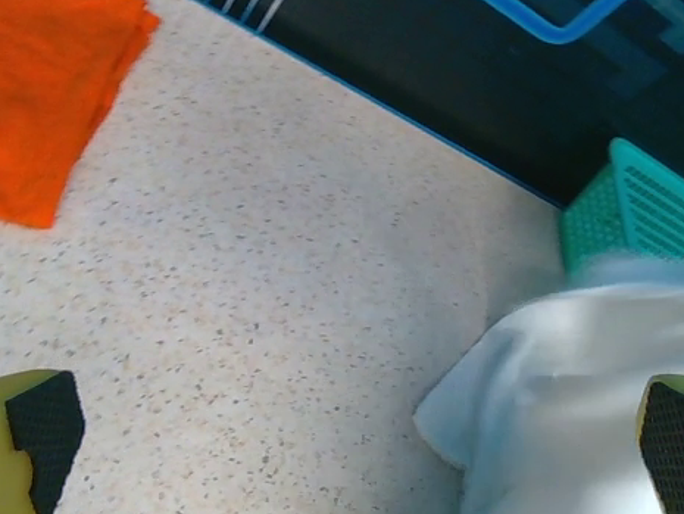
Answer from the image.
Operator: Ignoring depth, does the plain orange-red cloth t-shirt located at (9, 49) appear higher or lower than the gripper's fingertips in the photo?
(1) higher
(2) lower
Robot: 1
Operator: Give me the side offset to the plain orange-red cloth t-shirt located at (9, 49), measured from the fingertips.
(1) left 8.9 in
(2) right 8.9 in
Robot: 1
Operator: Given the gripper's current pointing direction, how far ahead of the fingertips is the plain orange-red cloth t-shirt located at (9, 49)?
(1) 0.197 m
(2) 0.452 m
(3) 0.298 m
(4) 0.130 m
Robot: 3
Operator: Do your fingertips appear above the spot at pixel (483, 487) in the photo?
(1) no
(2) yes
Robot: 2
